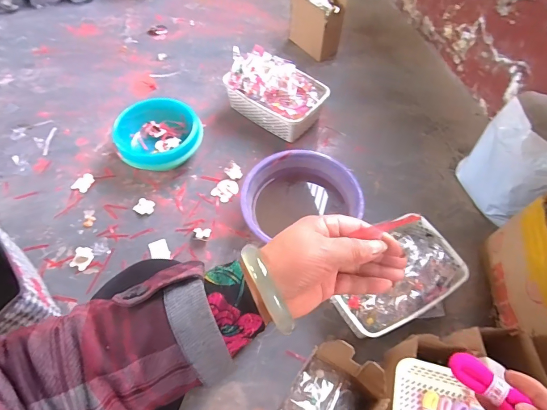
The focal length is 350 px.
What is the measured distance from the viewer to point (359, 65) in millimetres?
1276

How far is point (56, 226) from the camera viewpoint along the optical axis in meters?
0.902

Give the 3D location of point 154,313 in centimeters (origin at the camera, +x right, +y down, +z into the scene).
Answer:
(-8.5, 7.8, 25.3)

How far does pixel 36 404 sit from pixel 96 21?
1.546m

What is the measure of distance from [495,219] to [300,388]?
698 millimetres

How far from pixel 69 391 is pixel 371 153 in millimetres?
990

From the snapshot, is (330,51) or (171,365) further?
(330,51)

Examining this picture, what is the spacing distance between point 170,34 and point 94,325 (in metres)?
1.383

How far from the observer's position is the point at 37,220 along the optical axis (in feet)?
2.997

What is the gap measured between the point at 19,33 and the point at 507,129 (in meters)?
1.663

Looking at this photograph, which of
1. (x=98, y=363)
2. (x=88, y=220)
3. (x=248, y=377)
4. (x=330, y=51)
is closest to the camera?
(x=98, y=363)

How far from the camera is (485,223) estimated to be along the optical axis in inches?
38.22

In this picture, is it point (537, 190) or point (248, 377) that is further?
point (537, 190)

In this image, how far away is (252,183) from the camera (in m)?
0.892

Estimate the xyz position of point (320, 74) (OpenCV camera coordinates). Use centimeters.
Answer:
(16.6, -46.3, 125.5)

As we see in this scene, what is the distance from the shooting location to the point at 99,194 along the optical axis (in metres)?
0.966

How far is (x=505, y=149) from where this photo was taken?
0.845m

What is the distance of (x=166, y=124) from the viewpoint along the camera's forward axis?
1.049 metres

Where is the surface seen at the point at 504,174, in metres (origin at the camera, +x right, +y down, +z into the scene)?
(0.569, -0.074, 0.870)

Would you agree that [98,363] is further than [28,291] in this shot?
No

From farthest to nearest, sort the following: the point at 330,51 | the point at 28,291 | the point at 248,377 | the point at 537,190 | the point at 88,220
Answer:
the point at 330,51
the point at 88,220
the point at 537,190
the point at 248,377
the point at 28,291

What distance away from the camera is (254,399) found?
71.4 cm

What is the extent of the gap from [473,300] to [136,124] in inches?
38.93
